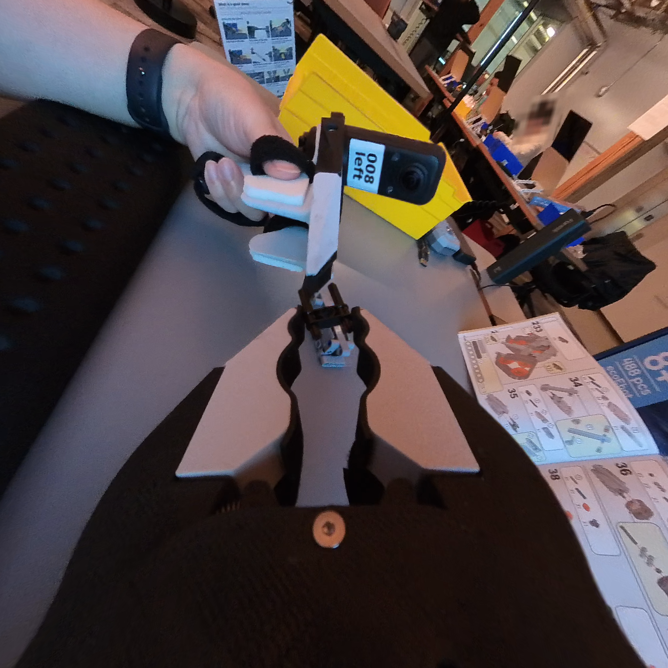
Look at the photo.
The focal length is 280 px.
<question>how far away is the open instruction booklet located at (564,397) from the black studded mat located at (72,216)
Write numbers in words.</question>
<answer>Seventeen inches.</answer>
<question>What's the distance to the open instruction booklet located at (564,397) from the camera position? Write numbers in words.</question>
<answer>Eleven inches.</answer>
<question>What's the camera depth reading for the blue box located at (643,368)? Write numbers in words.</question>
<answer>Eleven inches.</answer>
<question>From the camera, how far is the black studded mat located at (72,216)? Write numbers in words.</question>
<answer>Six inches.</answer>
